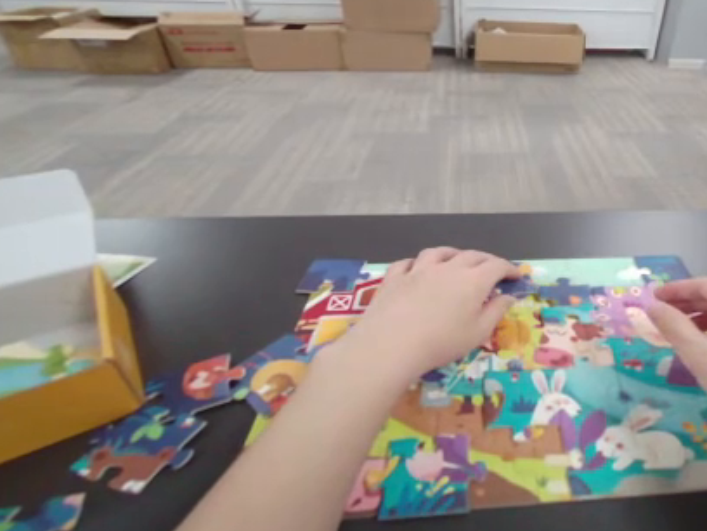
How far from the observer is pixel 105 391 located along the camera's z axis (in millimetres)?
386

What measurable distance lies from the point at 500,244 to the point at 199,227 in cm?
84.1

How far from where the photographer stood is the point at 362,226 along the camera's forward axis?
158.6cm

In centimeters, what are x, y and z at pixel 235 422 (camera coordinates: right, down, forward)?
(-5.9, 11.4, 38.9)

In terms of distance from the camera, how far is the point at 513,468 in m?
0.322

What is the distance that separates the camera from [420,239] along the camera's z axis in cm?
159.0

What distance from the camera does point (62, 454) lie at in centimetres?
39.9

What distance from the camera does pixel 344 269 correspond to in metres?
0.492

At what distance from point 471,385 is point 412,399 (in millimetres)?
37

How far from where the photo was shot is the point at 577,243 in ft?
4.946

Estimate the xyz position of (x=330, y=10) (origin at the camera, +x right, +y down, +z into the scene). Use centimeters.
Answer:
(-15.7, -162.5, 253.1)

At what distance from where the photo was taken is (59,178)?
0.559 metres

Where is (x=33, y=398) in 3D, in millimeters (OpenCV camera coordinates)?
(-152, 82, 375)

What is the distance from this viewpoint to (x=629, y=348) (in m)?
0.366
